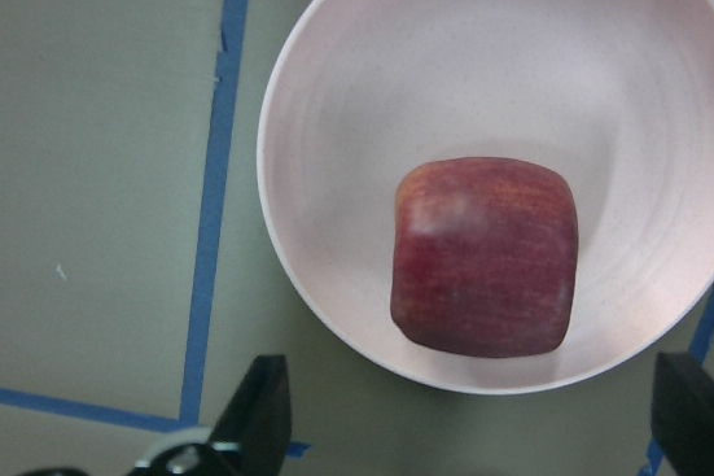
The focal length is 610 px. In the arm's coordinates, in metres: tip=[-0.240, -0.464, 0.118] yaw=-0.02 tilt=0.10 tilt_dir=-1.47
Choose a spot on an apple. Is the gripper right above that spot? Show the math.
Apple: at (485, 226)
Where the gripper would land: (461, 304)
Offset right in the picture ≈ 0.007 m
Offset up in the picture ≈ 0.025 m
Picture right, in the arm's axes = (cos(yaw), sin(yaw)) = (cos(-0.02), sin(-0.02)) = (1.000, -0.020)
Picture up, in the arm's axes = (-sin(yaw), cos(yaw)) = (0.020, 1.000)
Move = offset right * picture right + offset up * picture up = 0.007 * (1.000, -0.020) + 0.025 * (0.020, 1.000) = (0.007, 0.025) m
Goal = tip + move = (-0.240, -0.464) + (0.007, 0.025) = (-0.233, -0.439) m
Length of the move = sqrt(0.007^2 + 0.025^2) = 0.026 m
Lined up (within 0.02 m)? 0.026 >= 0.02, so no
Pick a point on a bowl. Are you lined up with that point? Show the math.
Bowl: at (553, 42)
Where the gripper would land: (461, 304)
Offset right in the picture ≈ 0.040 m
Offset up in the picture ≈ 0.081 m
Picture right, in the arm's axes = (cos(yaw), sin(yaw)) = (cos(-0.02), sin(-0.02)) = (1.000, -0.020)
Picture up, in the arm's axes = (-sin(yaw), cos(yaw)) = (0.020, 1.000)
Move = offset right * picture right + offset up * picture up = 0.040 * (1.000, -0.020) + 0.081 * (0.020, 1.000) = (0.042, 0.080) m
Goal = tip + move = (-0.240, -0.464) + (0.042, 0.080) = (-0.198, -0.384) m
Length of the move = sqrt(0.042^2 + 0.080^2) = 0.090 m
Lined up (within 0.02 m)? 0.090 >= 0.02, so no
